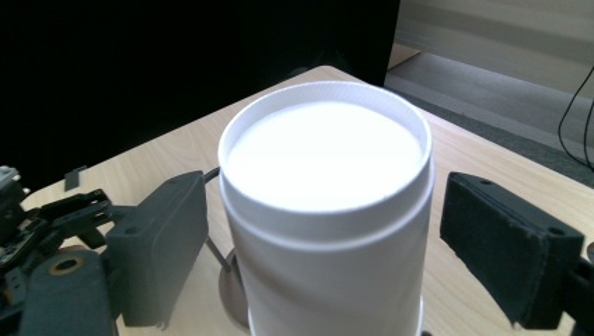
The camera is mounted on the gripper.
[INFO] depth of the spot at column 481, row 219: 8 cm
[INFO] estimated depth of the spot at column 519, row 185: 38 cm
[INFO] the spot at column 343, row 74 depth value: 62 cm
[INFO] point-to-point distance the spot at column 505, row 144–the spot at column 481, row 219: 162 cm
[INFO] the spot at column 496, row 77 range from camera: 171 cm
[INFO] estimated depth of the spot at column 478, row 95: 162 cm
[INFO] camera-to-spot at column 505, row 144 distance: 141 cm
